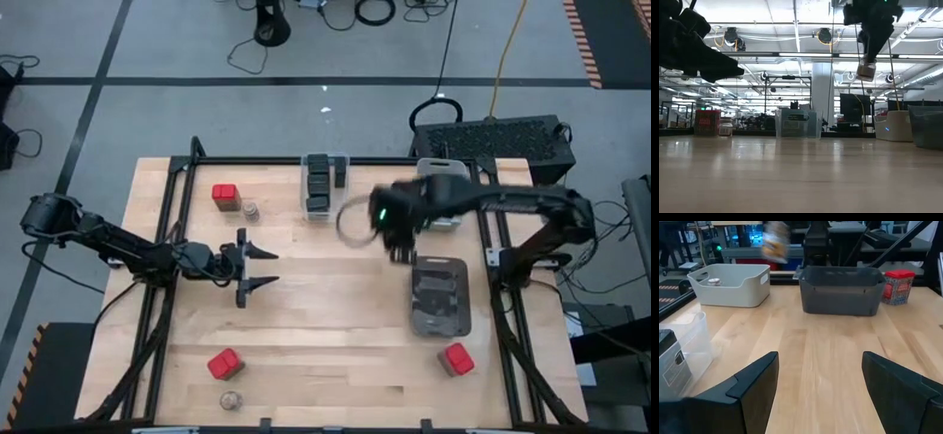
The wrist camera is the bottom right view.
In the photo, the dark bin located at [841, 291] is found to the right of the gripper.
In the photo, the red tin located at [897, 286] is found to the right of the gripper.
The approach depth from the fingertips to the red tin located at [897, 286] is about 38.2 cm.
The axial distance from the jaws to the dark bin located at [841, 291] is 32.8 cm.
